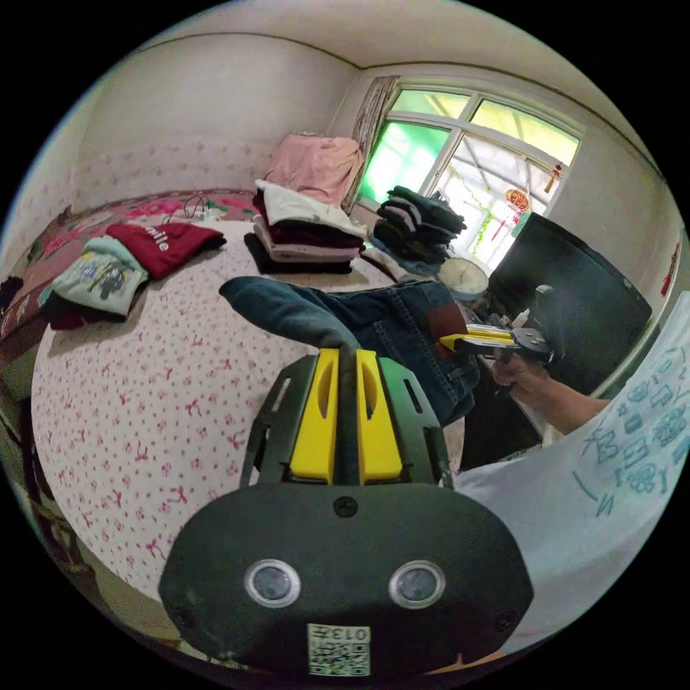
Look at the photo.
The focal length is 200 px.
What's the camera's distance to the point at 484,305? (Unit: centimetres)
about 121.9 cm
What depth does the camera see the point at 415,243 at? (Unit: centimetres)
about 92.8 cm
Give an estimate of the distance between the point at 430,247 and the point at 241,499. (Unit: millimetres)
about 1233 mm
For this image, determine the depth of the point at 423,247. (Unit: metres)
about 0.961 m
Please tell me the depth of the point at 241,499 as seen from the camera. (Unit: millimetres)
about 45 mm
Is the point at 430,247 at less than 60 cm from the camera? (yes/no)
no
